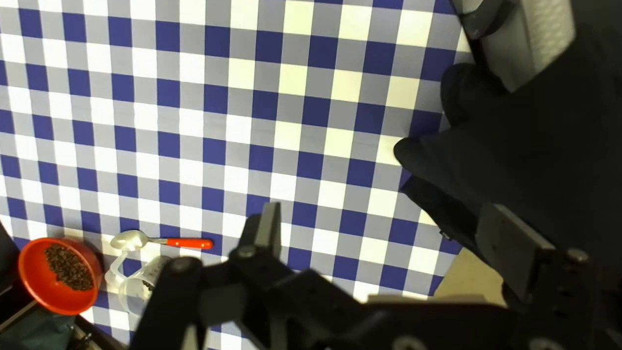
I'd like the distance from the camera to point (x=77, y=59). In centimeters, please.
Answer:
Around 59 cm.
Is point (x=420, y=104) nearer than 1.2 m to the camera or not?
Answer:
yes
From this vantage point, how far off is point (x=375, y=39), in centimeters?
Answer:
It's roughly 51 cm from the lens.
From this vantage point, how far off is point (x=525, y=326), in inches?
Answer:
Around 3 in.
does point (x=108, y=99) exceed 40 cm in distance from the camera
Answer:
yes
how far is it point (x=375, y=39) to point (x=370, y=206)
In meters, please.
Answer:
That's roughly 0.26 m.
